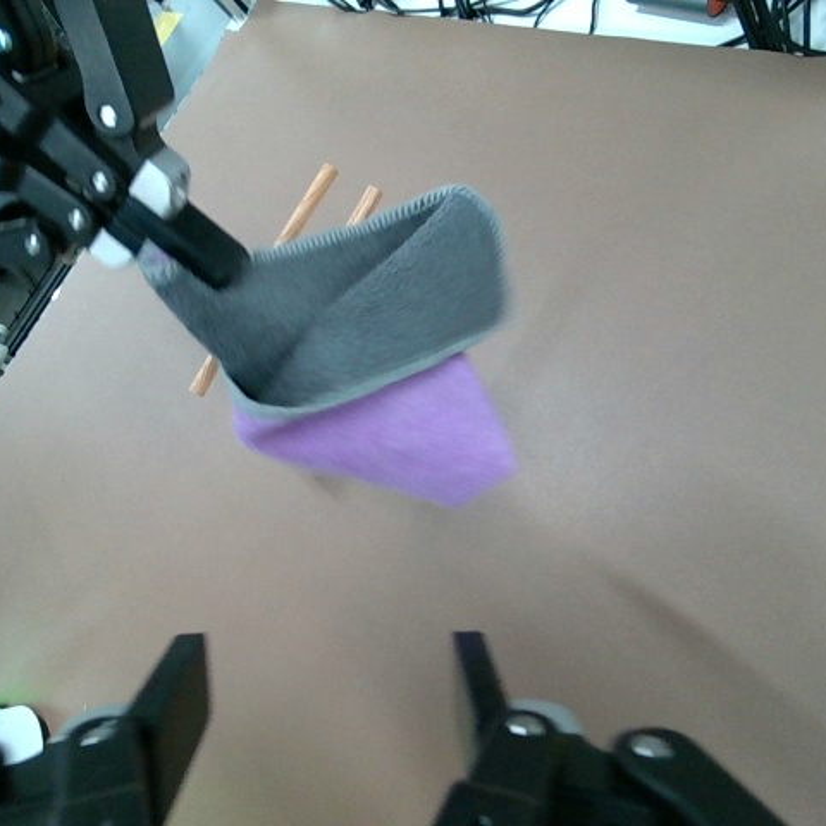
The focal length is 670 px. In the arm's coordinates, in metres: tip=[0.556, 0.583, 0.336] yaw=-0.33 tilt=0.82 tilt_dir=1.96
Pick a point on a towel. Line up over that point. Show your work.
Towel: at (370, 345)
Going straight down, the gripper lands at: (661, 707)
Error right in the picture ≈ -0.012 m
Error up in the picture ≈ 0.115 m
Picture right, in the arm's axes = (cos(yaw), sin(yaw)) = (cos(-0.33), sin(-0.33)) = (0.946, -0.324)
Picture up, in the arm's axes = (-sin(yaw), cos(yaw)) = (0.324, 0.946)
Move = error right × picture right + error up × picture up = -0.012 × (0.946, -0.324) + 0.115 × (0.324, 0.946) = (0.026, 0.113) m
New position = tip + move = (0.556, 0.583) + (0.026, 0.113) = (0.582, 0.696) m
Distance to move = √(0.026² + 0.113²) = 0.116 m
Lined up to begin with (within 0.02 m)? 0.116 ≥ 0.02, so no
